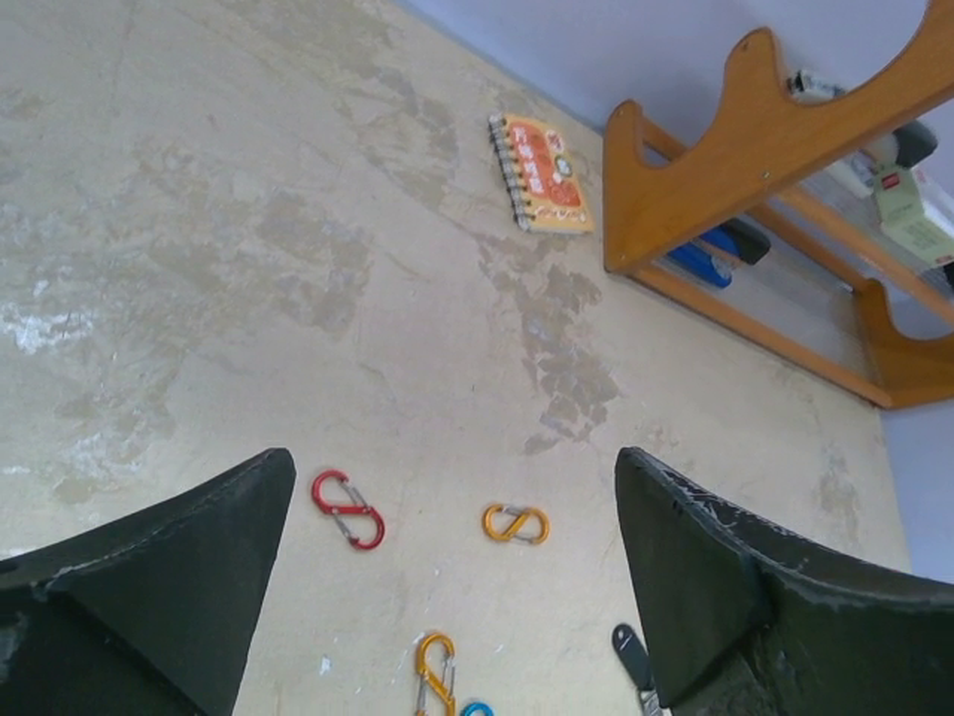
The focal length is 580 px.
Q1. Would the spiral notebook need a longer hook than the red clip to pull it in to the camera?
A1. Yes

Q2. Trimming a strip off just one side edge, which side, left or right, would you crop to cut out the red clip but keep the orange S-clip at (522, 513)?
A2. Left

Q3. If I poke the right side of the orange S-clip, as seen in the image, does it move closer to the red clip?
A3. Yes

Q4. From the camera's view, to which side is the spiral notebook displaced from the gripper, right or left?
A4. Right

Q5. To approach the spiral notebook from its side facing toward the gripper, should you come in from the right or left, in the camera's view?
A5. Left

Q6. Would the spiral notebook need a longer hook than the red clip to pull it in to the camera?
A6. Yes

